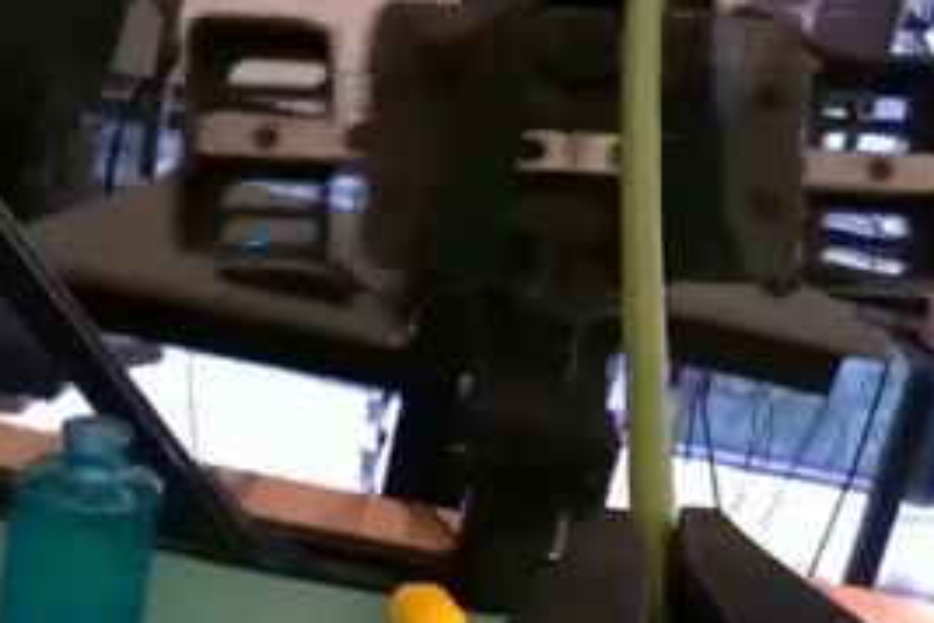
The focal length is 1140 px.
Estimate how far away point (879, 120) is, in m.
0.279
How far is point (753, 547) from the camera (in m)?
0.096
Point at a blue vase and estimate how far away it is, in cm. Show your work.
Pixel: (85, 495)
Endpoints: (9, 536), (151, 556)
Apparent size = sqrt((151 - 9)**2 + (556 - 536)**2) = 143 px
True size ~ 5.9 cm
Distance = focal length * true size / apparent size = 1140 * 5.9 / 143 = 47.0 cm
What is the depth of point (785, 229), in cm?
24.6
